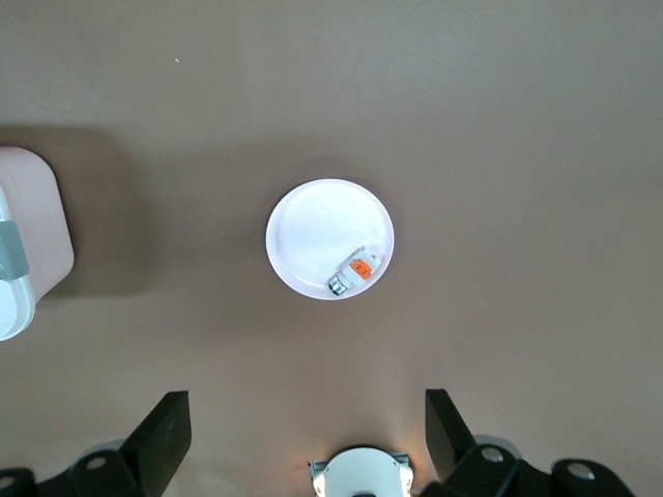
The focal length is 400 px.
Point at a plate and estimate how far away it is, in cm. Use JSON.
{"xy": [325, 217], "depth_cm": 58.1}
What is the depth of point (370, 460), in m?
0.71
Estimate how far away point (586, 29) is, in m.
0.50
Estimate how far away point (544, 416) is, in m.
0.72
